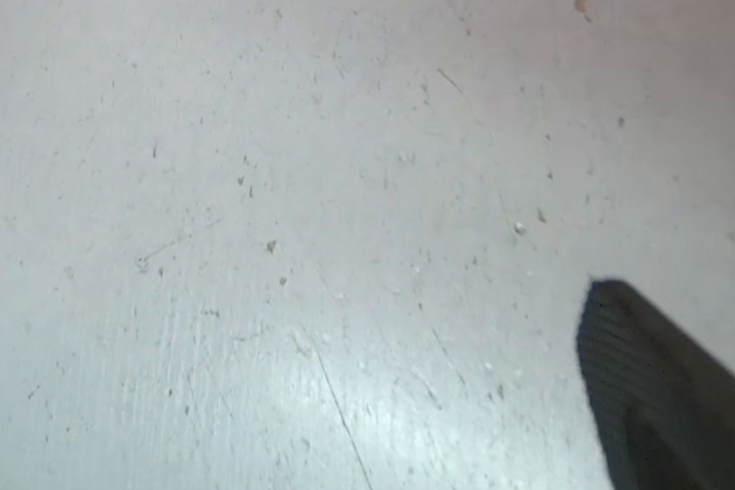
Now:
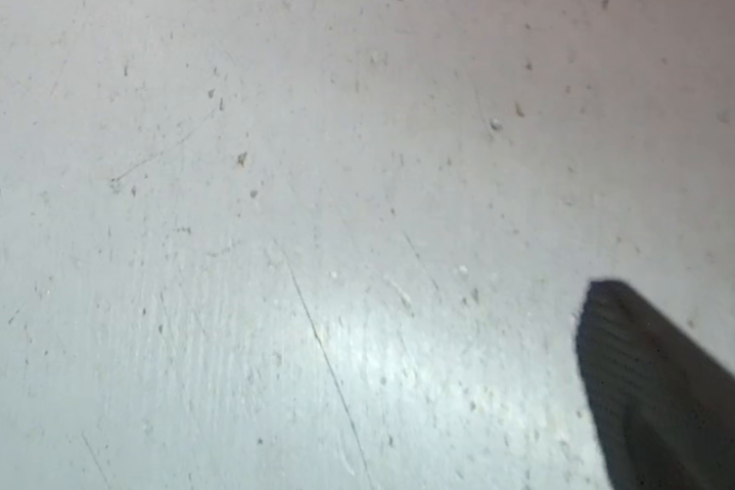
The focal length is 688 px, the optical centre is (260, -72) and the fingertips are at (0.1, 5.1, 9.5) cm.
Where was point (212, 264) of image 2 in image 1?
[240, 348]
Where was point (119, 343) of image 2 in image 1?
[143, 423]
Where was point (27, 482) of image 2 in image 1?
out of view
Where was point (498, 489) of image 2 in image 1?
out of view
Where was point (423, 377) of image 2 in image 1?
[450, 469]
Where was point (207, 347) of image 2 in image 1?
[234, 431]
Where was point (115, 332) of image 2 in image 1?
[139, 412]
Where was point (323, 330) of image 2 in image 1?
[351, 418]
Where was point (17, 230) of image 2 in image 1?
[40, 304]
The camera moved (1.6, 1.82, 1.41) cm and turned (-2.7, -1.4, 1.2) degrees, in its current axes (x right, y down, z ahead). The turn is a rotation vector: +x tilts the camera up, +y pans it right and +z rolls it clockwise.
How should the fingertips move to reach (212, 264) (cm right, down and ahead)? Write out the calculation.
In image 1: (240, 348)
Lens distortion: small
Corrected for the turn = (240, 348) rotated by (2.7, 1.4, -1.2) degrees = (265, 305)
Parallax in x = 265 - 212 = 53 px
Pixels from centre = 265 - 260 = 5 px
Depth = (focal length × move right - pixels from centre × move ahead) / parallax = (688 × 1.6 - 5 × 1.41) / 53 = (1100.8 - 7.05) / 53 = 1093.75 / 53 = 20.6 cm
Right of the camera ≈ -1.4 cm
Down from the camera ≈ 9.4 cm
Offset = (right, down, depth) - fingertips = (-1.4, 9.4, 20.6) - (0.1, 5.1, 9.5) = (-1.5, 4.3, 11.1) cm
Between the fingers? no
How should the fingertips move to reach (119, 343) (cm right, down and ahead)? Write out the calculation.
In image 1: (143, 423)
Lens distortion: small
Corrected for the turn = (143, 423) rotated by (2.7, 1.4, -1.2) degrees = (173, 376)
Parallax in x = 173 - 119 = 54 px
Pixels from centre = 173 - 260 = -87 px
Depth = (focal length × move right - pixels from centre × move ahead) / parallax = (688 × 1.6 - (-87) × 1.41) / 54 = (1100.8 - (-122.67)) / 54 = 1223.47 / 54 = 22.7 cm
Right of the camera ≈ -4.6 cm
Down from the camera ≈ 12.8 cm
Offset = (right, down, depth) - fingertips = (-4.6, 12.8, 22.7) - (0.1, 5.1, 9.5) = (-4.7, 7.7, 13.2) cm
Between the fingers? no
